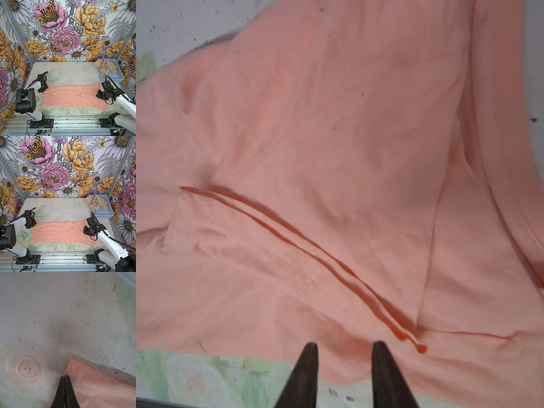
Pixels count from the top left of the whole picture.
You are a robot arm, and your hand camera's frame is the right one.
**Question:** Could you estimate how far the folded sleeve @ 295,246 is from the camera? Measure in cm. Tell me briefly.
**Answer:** In this image, the depth of the folded sleeve @ 295,246 is roughly 17.7 cm.

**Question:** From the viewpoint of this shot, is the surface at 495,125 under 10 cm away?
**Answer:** nope

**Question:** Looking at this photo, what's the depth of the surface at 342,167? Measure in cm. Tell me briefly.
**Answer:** From the viewpoint of this photo, the surface at 342,167 is 16.3 cm away.

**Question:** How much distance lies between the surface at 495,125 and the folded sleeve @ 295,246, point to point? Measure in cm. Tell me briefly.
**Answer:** The folded sleeve @ 295,246 lies at a distance from the surface at 495,125 of about 14.2 cm.

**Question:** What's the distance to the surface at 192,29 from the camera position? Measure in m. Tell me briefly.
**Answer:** The depth of the surface at 192,29 is 0.200 m.

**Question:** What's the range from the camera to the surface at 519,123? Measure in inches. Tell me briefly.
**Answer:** The z-distance from the camera to the surface at 519,123 is 5.5 in.

